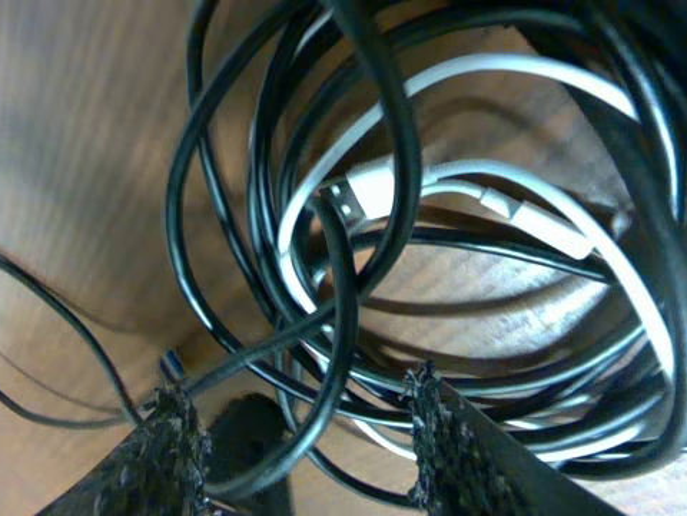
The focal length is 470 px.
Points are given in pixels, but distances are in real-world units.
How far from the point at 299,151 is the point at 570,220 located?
2.57 inches

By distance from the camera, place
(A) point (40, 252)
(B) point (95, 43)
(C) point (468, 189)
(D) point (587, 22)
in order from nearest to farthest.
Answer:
(D) point (587, 22), (C) point (468, 189), (B) point (95, 43), (A) point (40, 252)

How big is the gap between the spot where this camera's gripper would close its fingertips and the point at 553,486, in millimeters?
51

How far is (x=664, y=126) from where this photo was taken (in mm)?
92

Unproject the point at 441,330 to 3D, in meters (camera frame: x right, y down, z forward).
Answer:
(0.028, 0.021, 0.139)

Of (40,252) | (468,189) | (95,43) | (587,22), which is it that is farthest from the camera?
(40,252)

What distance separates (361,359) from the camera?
14.7cm

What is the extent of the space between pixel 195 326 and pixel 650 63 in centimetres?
16.1

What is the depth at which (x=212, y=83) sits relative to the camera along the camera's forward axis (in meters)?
0.116

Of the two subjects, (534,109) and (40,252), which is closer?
(534,109)

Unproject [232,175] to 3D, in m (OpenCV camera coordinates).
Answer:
(-0.034, -0.025, 0.139)

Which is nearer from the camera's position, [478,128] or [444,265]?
[478,128]

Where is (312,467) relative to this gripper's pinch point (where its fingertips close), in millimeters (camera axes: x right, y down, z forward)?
(-3, 57, 106)

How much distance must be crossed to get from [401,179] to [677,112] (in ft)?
0.168

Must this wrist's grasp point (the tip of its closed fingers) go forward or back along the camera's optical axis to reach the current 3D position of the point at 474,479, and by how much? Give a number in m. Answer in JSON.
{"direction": "back", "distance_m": 0.028}

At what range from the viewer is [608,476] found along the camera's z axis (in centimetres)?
12.6

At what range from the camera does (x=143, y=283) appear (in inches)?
7.18

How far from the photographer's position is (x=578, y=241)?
109mm

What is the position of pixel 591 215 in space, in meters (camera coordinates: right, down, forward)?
(0.054, -0.009, 0.108)

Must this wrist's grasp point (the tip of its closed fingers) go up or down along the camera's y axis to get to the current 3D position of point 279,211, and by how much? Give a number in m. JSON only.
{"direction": "up", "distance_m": 0.047}

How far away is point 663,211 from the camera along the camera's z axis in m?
0.095

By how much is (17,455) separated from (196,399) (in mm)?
283

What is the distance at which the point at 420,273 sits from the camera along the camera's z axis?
0.434ft

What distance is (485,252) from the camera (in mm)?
120

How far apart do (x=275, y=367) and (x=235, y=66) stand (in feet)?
0.298

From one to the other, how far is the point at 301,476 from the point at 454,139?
16.5cm

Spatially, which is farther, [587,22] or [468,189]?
[468,189]
